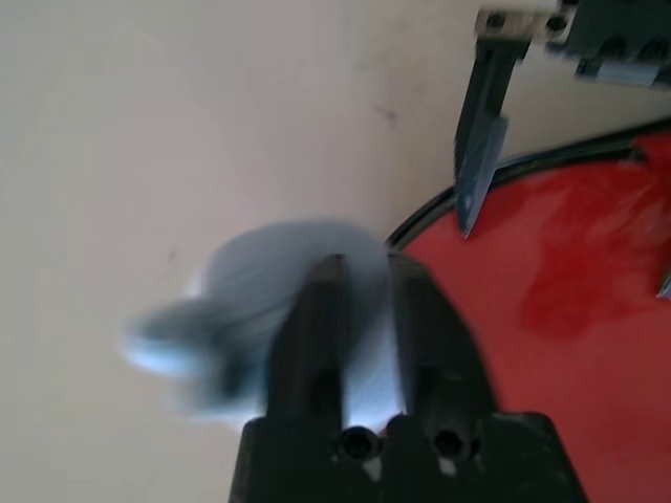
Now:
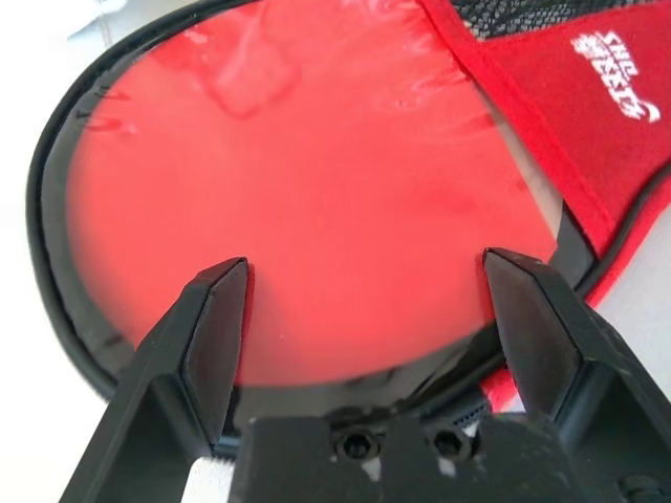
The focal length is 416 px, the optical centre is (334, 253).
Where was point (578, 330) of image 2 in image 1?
on the gripper
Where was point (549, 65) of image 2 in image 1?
out of view
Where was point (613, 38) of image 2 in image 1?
out of view
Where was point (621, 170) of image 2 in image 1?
out of view
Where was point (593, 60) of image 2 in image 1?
out of view
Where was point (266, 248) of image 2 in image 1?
hidden
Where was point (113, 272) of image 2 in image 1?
hidden
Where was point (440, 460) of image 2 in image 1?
on the gripper
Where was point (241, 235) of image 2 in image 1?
hidden
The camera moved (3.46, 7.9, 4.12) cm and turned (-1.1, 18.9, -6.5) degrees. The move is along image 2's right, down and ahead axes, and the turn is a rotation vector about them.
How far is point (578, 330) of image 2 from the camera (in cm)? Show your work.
Same point in image 1: it moves with the camera, so can't triangulate
Estimated depth ~ 8.0 cm
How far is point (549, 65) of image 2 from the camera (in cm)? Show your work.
Same point in image 1: out of view, so can't triangulate
Estimated depth ~ 15.0 cm
